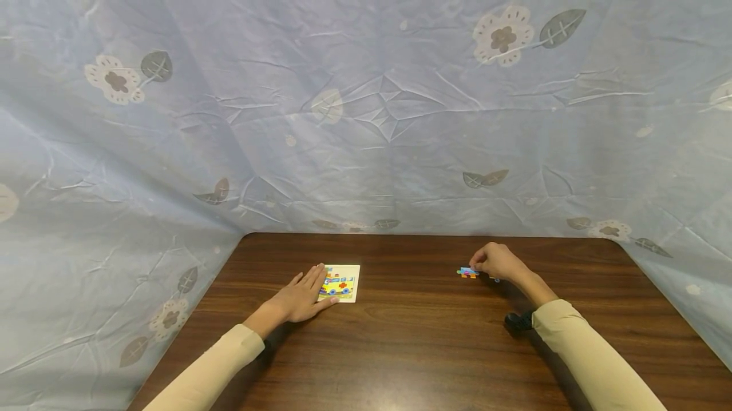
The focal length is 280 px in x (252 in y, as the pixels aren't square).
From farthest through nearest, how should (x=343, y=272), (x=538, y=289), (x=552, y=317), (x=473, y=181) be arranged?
(x=343, y=272)
(x=473, y=181)
(x=538, y=289)
(x=552, y=317)

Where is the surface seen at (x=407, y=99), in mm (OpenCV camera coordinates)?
(70, -200, 468)

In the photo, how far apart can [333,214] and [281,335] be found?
319 millimetres

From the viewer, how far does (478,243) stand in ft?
2.39

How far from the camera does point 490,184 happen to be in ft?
1.95

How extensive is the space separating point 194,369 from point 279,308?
158 mm

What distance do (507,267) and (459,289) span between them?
127 mm

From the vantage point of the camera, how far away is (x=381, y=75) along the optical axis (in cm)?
43.7

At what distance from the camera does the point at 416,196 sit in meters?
0.64

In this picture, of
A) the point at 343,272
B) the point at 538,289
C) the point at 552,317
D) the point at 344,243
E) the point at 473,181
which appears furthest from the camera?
the point at 344,243

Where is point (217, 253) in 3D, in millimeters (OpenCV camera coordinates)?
(-381, 136, 708)

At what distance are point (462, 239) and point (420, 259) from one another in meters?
0.14

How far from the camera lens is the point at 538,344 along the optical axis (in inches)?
20.04

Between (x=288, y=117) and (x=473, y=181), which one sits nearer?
(x=288, y=117)

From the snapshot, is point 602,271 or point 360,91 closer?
point 360,91

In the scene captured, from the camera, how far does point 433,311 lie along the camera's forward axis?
1.899ft

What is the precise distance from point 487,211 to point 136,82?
0.75 metres

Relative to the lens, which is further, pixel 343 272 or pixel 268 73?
pixel 343 272

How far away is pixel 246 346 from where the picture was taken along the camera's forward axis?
433 millimetres

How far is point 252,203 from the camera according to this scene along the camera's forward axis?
2.328 ft

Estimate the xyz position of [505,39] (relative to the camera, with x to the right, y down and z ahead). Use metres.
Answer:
(0.197, -0.260, 0.389)

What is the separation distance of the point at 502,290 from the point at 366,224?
0.36 meters

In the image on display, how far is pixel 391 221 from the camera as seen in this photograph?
721 mm
